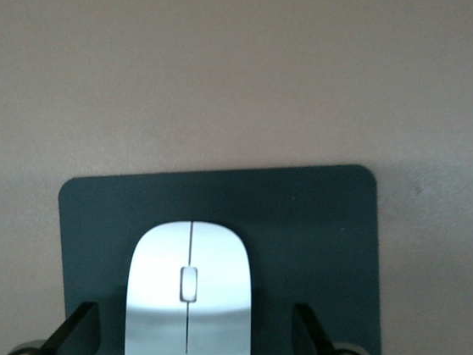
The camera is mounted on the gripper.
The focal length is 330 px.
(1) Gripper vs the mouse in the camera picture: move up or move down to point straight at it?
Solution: Shift up, then it points at the mouse.
